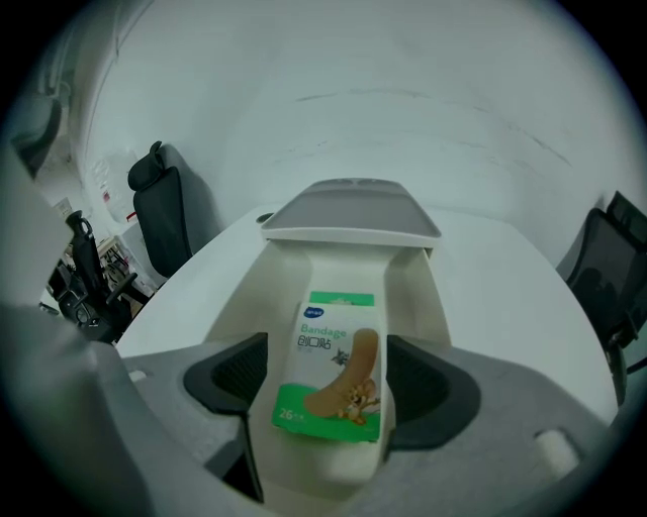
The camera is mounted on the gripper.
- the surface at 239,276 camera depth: 244 mm
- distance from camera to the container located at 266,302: 165 mm
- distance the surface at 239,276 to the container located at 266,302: 116 mm
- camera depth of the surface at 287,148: 395 mm
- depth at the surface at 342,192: 250 mm
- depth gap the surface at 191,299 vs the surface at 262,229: 43 mm
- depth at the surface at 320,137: 360 mm
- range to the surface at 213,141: 397 mm
